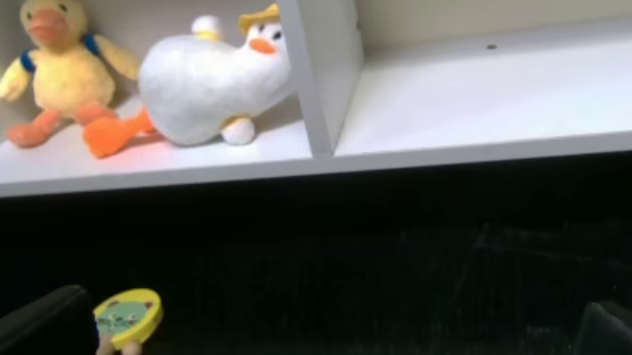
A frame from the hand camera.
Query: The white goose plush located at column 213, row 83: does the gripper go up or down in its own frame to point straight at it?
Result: down
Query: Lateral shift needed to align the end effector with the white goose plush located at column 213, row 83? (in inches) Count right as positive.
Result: -3.5
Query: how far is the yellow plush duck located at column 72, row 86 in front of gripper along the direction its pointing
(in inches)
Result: 13.0
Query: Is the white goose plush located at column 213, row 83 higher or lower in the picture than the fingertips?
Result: Higher.
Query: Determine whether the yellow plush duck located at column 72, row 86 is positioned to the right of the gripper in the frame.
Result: No.
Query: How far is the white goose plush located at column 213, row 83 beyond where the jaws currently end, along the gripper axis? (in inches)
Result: 9.6
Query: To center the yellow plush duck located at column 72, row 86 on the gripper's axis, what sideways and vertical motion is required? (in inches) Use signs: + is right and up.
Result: [-9.3, -3.7]
